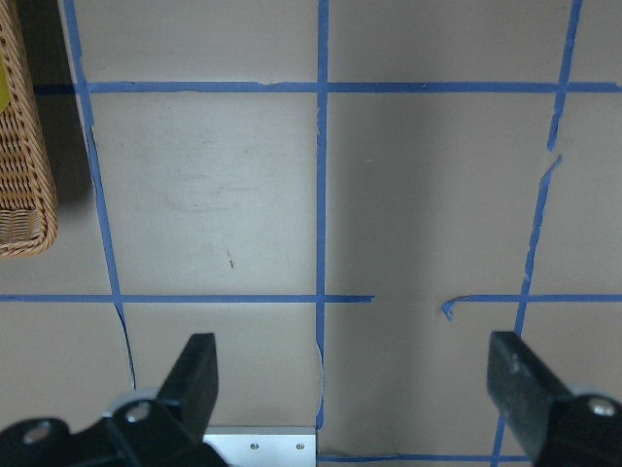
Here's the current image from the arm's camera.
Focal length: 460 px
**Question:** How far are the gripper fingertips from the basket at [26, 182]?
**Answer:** 441 millimetres

